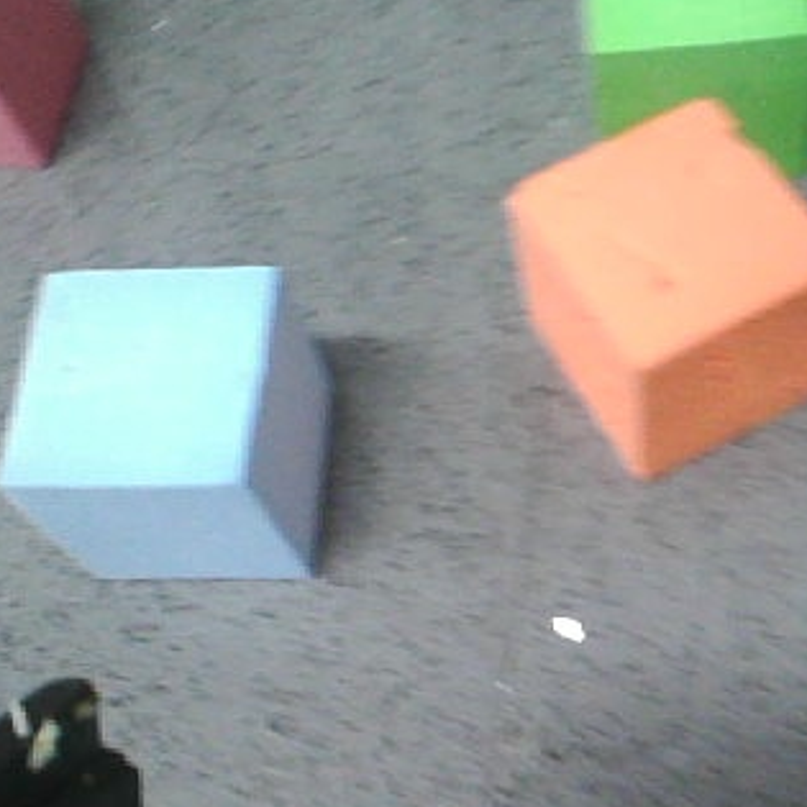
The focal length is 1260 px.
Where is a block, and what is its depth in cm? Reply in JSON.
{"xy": [165, 447], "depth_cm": 29.5}
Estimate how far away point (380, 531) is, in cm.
34.3
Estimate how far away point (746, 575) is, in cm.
32.6
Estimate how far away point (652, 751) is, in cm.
30.6
